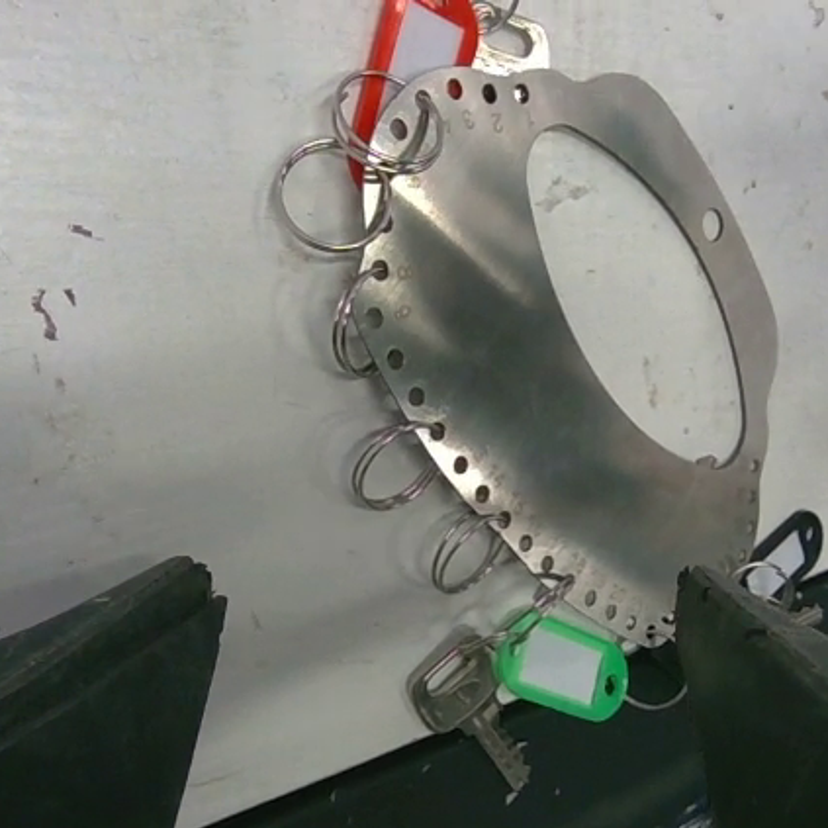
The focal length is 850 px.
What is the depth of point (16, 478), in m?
0.148
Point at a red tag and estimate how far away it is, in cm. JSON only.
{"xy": [425, 40], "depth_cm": 17.7}
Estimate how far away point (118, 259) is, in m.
0.152
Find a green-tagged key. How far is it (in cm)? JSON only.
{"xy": [558, 664], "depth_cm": 22.5}
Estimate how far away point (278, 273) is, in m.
0.169
